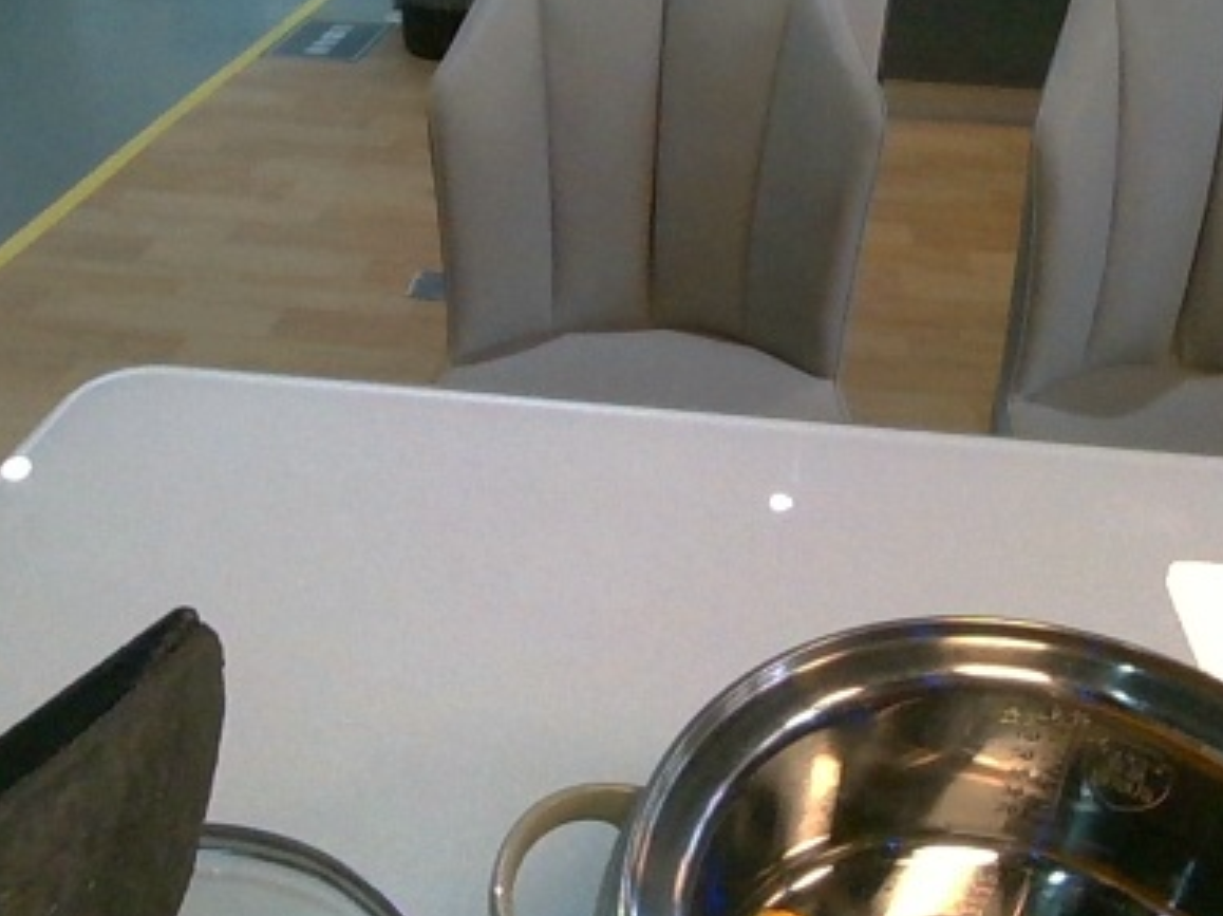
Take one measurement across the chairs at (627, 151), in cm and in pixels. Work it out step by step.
Real size ≈ 46.4 cm
Edges: (429, 134), (877, 174)
Size in the image = √((877 − 429)² + (174 − 134)²) = 450 px
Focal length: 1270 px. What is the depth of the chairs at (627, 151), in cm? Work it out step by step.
Distance from the camera = focal length × real size ÷ size in the image = 1270 × 46.4 ÷ 450 = 131.0 cm
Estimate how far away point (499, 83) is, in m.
1.324
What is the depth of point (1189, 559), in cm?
68.8
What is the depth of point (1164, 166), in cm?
132.0
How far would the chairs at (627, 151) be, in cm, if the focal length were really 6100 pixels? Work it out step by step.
Distance from the camera = focal length × real size ÷ size in the image = 6100 × 46.4 ÷ 450 = 629.0 cm
